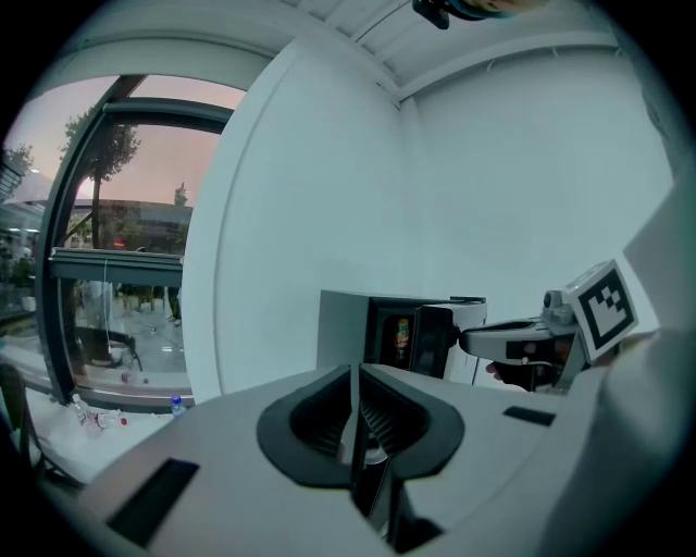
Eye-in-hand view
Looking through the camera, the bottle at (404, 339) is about 51.3 centimetres away.
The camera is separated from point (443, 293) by 80.9 centimetres.
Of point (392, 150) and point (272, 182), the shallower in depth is point (272, 182).
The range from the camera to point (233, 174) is 40.4 centimetres.
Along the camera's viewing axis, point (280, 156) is 49.8 centimetres out.
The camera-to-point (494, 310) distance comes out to 62.2 centimetres.
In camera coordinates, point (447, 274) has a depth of 80.0 centimetres.
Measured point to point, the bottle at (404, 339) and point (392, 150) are 111.7 centimetres apart.
